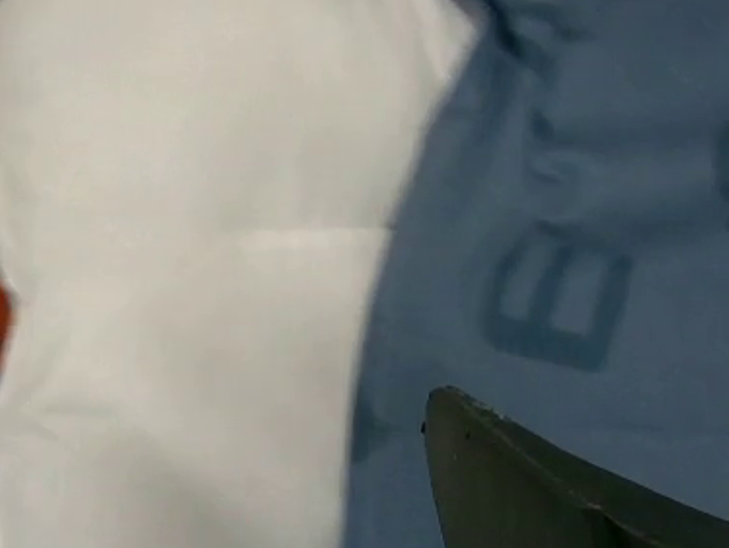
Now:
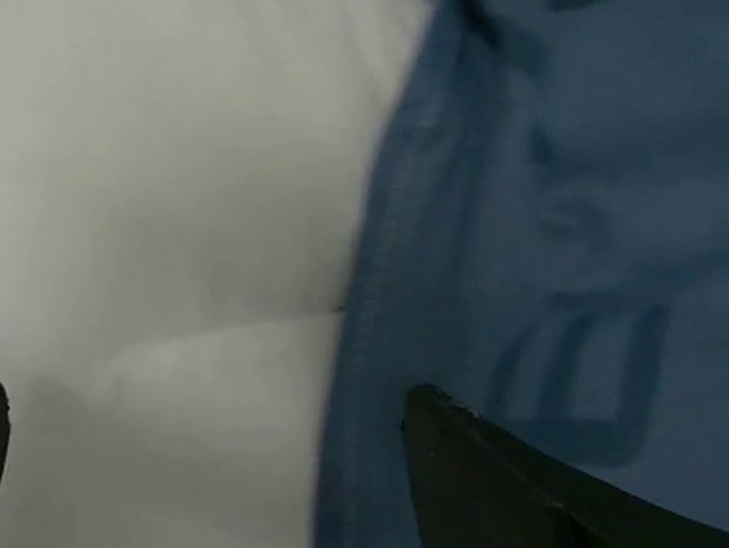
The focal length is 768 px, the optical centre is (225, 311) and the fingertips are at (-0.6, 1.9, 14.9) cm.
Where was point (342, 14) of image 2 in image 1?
[417, 25]
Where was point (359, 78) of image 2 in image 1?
[423, 72]
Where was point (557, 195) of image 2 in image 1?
[552, 157]
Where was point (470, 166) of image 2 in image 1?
[495, 131]
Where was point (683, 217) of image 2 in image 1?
[647, 184]
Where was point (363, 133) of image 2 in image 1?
[423, 103]
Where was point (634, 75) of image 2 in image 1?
[618, 82]
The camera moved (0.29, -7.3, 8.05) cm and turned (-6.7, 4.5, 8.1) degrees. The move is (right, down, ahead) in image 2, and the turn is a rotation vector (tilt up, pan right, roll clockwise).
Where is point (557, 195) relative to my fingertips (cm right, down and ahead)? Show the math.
Same point in image 1: (552, 157)
Lens distortion: small
With the camera's turn undone = (552, 157) rotated by (6.7, -4.5, -8.1) degrees = (462, 26)
Parallax in y = 26 − 195 = -169 px
Pixels from centre = 26 − 311 = -285 px
Depth = (focal length × move down − pixels from centre × move ahead) ÷ parallax = (768 × (-7.3) − (-285) × 8.05) ÷ (-169) = (-5606.4 − (-2294.25)) ÷ (-169) = -3312.15 ÷ (-169) = 19.6 cm
Right of the camera = (x − centre x) × depth ÷ focal length = (557 − 225) × 19.6 ÷ 768 = 8.5 cm
Down from the camera = (y − centre y) × depth ÷ focal length = (195 − 311) × 19.6 ÷ 768 = -3.0 cm
From the fingertips = (right, down, depth) − fingertips = (8.5, -3.0, 19.6) − (-0.6, 1.9, 14.9) = (9.1, -4.9, 4.7) cm
If I closed now, would that point be between the fingertips? no
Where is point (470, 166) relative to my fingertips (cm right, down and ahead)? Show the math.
Same point in image 1: (495, 131)
Lens distortion: small
With the camera's turn undone = (495, 131) rotated by (6.7, -4.5, -8.1) degrees = (403, 6)
Parallax in y = 6 − 166 = -160 px
Pixels from centre = 6 − 311 = -305 px
Depth = (focal length × move down − pixels from centre × move ahead) ÷ parallax = (768 × (-7.3) − (-305) × 8.05) ÷ (-160) = (-5606.4 − (-2455.25)) ÷ (-160) = -3151.15 ÷ (-160) = 19.7 cm
Right of the camera = (x − centre x) × depth ÷ focal length = (470 − 225) × 19.7 ÷ 768 = 6.3 cm
Down from the camera = (y − centre y) × depth ÷ focal length = (166 − 311) × 19.7 ÷ 768 = -3.7 cm
From the fingertips = (right, down, depth) − fingertips = (6.3, -3.7, 19.7) − (-0.6, 1.9, 14.9) = (6.9, -5.6, 4.8) cm
If I closed now, would that point be between the fingertips? no
